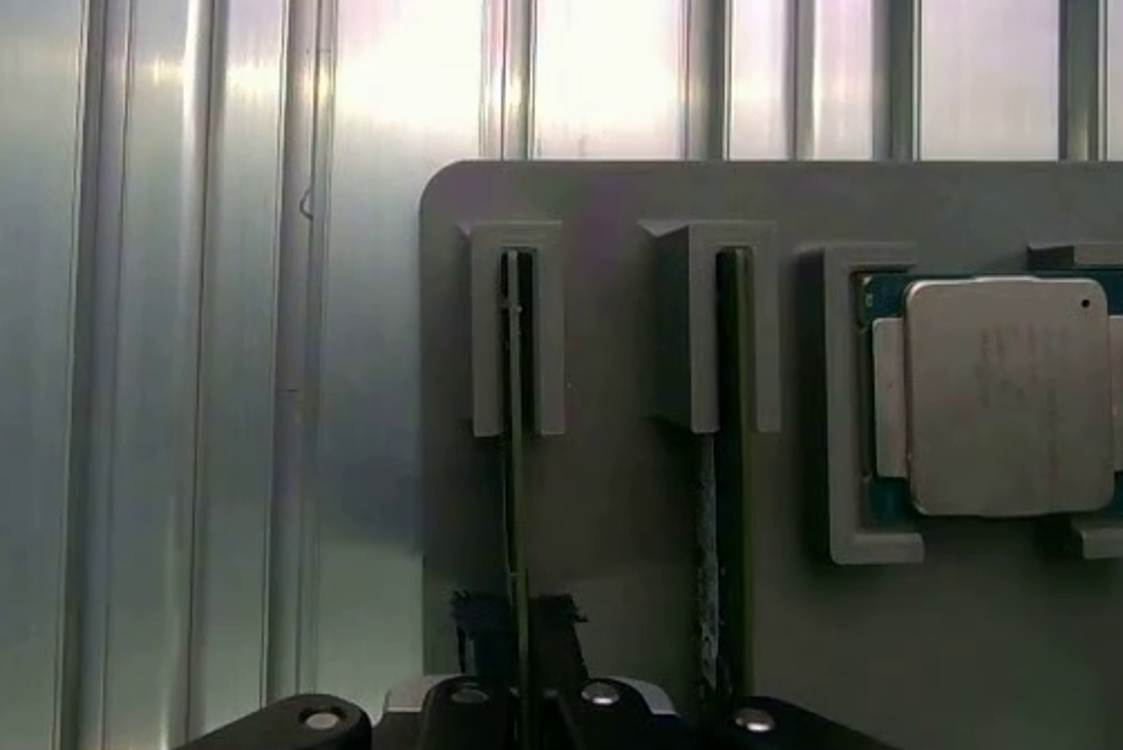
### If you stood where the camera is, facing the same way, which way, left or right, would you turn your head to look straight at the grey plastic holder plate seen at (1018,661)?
right

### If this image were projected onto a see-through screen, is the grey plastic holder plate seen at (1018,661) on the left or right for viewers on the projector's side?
right

